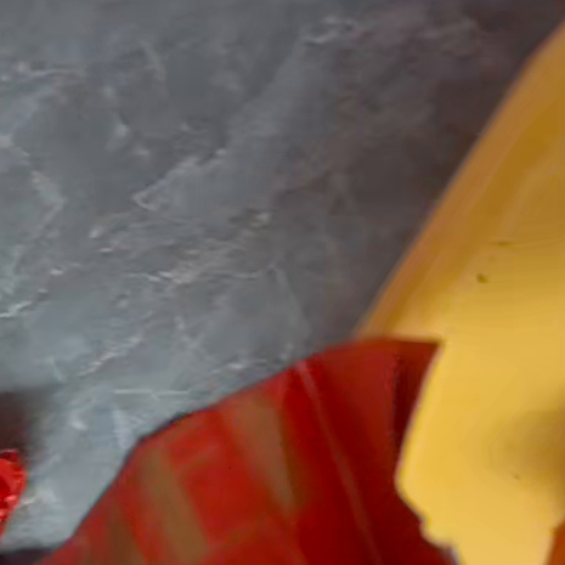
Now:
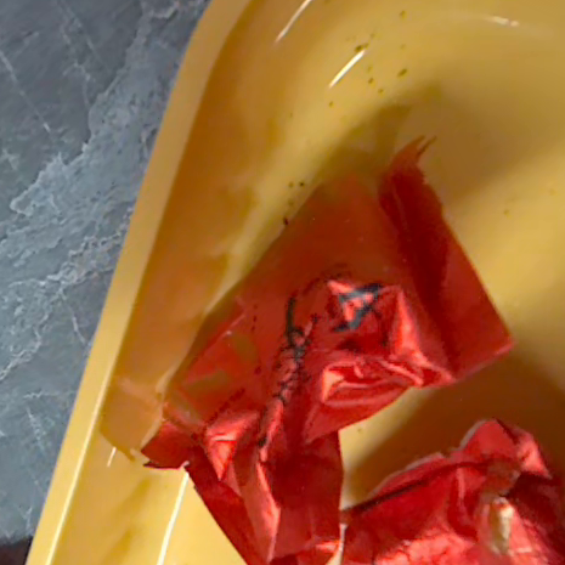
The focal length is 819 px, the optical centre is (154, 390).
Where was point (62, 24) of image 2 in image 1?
[218, 35]
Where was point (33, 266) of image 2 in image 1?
[147, 261]
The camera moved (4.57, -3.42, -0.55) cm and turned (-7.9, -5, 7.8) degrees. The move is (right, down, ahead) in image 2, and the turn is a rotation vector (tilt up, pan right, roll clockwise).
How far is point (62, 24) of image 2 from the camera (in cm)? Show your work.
Match in image 1: (218, 35)
Lens distortion: small, but non-square pixels can throw off triangulation
Estimated depth ≈ 21.2 cm
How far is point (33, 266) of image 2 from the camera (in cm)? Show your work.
Match in image 1: (147, 261)
Lens distortion: small, but non-square pixels can throw off triangulation
Estimated depth ≈ 23.2 cm
